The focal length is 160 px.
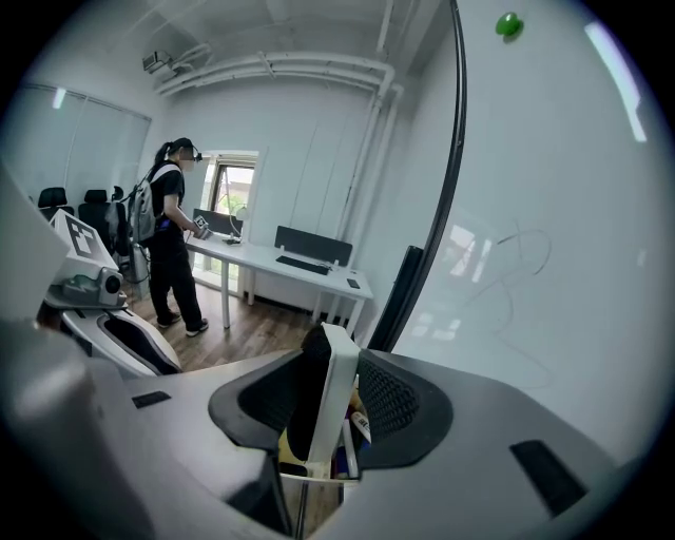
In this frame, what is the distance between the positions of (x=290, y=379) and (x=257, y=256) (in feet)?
4.433

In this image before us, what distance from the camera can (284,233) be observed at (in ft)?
5.177

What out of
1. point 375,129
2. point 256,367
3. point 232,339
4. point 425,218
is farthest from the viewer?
point 375,129

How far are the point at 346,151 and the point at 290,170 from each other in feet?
2.050

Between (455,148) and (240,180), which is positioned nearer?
(455,148)

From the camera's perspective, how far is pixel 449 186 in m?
0.124

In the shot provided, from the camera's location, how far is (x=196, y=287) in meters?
1.720

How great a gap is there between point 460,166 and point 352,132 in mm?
1881

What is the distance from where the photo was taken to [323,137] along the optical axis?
1404 millimetres

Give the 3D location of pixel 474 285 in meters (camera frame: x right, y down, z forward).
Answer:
(0.088, 0.008, 0.084)

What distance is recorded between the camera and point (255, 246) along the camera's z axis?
153.7 cm

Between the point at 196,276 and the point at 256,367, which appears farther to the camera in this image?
the point at 196,276

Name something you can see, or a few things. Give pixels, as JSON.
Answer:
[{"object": "eraser", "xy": [335, 415]}]

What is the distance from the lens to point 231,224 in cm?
154.6

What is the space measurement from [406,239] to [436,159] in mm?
552

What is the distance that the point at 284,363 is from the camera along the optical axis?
0.081 meters

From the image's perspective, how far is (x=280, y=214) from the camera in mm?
1633

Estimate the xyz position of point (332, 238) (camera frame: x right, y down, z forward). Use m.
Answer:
(-0.038, -0.330, 1.557)
